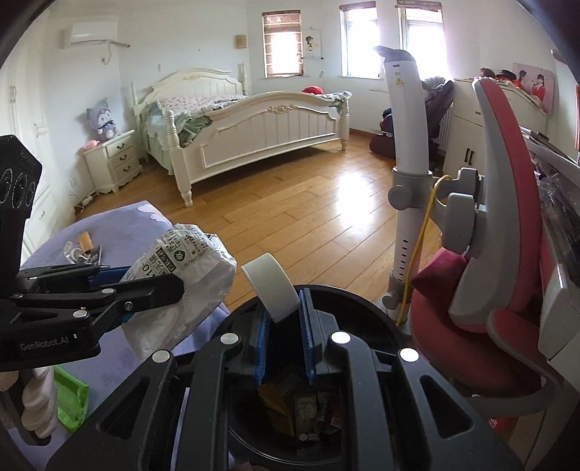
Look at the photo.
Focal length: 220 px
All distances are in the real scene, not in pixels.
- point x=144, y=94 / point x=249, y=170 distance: 2.29 m.
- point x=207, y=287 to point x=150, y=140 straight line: 2.69 m.
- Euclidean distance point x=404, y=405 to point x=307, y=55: 4.31 m.
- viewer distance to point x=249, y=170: 1.98 m.
